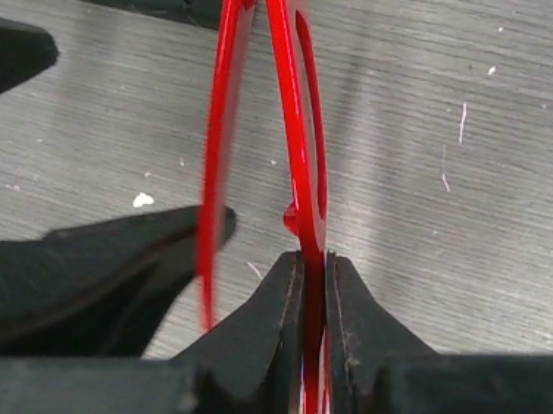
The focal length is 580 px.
A string stretched from the surface at column 21, row 194 to the surface at column 108, row 323 would measure 19.8cm.
The additional distance from the camera to the surface at column 540, row 272, beyond the surface at column 333, row 262, is 9.9cm.
As the crow flies, the surface at column 203, row 116 to the surface at column 540, row 272 is 16.5cm.
The camera sees the surface at column 21, row 194 at a depth of 30.2cm.
